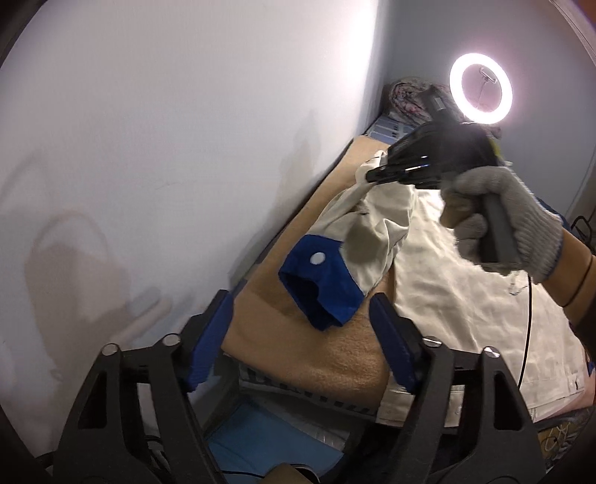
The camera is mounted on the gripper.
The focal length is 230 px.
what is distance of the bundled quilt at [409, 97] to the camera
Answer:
approx. 94.8 cm
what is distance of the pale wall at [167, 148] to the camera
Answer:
approx. 13.3 cm
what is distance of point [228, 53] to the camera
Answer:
approx. 13.2 cm
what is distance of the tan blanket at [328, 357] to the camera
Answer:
approx. 21.9 cm
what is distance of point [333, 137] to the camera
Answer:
approx. 47.4 cm
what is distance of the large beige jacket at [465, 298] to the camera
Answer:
approx. 27.9 cm
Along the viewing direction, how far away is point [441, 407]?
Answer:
approx. 4.3 cm
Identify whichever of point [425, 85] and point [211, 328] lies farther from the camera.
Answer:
point [425, 85]
